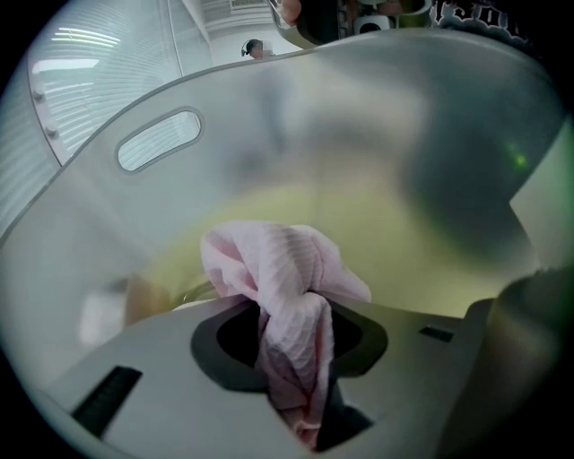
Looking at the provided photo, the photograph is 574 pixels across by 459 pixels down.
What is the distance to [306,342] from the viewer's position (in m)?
0.069

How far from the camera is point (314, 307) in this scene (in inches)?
2.97

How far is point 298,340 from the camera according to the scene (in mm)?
67

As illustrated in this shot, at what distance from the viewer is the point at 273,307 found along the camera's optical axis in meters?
0.073

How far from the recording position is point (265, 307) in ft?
0.246

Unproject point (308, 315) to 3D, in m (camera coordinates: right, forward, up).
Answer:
(0.013, 0.072, -0.053)

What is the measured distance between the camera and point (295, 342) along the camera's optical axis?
0.220 ft

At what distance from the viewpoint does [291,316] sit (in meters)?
0.071

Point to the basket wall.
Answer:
(269, 142)

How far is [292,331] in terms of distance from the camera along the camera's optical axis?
6.8 centimetres
